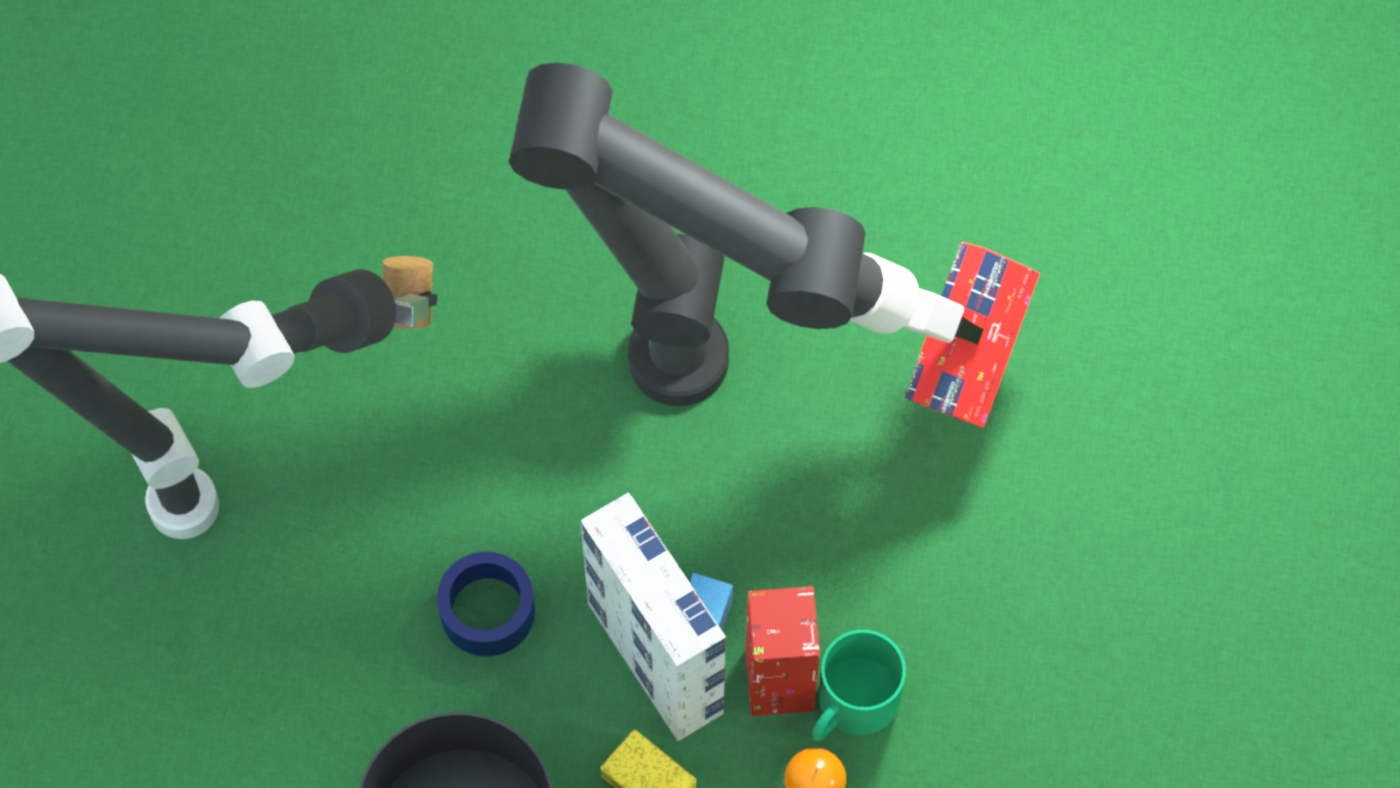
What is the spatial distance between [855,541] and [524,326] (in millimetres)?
447

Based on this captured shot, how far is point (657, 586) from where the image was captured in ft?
10.31

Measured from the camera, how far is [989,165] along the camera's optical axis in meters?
3.61

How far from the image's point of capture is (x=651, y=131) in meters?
3.63

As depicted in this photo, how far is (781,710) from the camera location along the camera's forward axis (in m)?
3.34

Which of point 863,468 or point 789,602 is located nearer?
point 789,602

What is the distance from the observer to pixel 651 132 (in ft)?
11.91

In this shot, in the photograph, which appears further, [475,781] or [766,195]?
[766,195]

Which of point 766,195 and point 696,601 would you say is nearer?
point 696,601

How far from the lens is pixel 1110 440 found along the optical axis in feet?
11.41

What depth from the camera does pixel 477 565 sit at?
337.2cm

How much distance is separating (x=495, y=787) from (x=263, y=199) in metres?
0.75

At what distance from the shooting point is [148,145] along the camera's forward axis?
3.62 m

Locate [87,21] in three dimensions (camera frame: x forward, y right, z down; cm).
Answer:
(368.7, -71.6, -43.5)

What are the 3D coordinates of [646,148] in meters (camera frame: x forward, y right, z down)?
(3.044, -0.052, -0.237)

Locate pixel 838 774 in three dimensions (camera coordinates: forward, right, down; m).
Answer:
(3.273, 0.144, 0.395)

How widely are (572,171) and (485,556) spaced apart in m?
0.53

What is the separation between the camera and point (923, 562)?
3.42 m

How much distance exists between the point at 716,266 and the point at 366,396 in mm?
442

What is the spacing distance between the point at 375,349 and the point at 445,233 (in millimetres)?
162

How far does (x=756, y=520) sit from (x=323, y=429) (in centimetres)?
48.9
